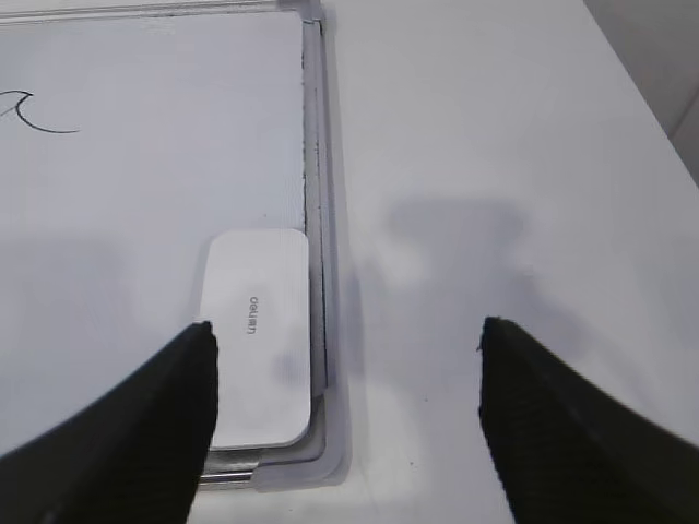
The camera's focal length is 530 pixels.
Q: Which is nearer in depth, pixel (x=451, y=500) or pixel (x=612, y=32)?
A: It looks like pixel (x=451, y=500) is nearer.
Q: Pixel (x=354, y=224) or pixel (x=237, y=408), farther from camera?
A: Pixel (x=354, y=224) is further away.
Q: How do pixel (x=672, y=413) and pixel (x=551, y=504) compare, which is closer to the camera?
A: That's pixel (x=551, y=504).
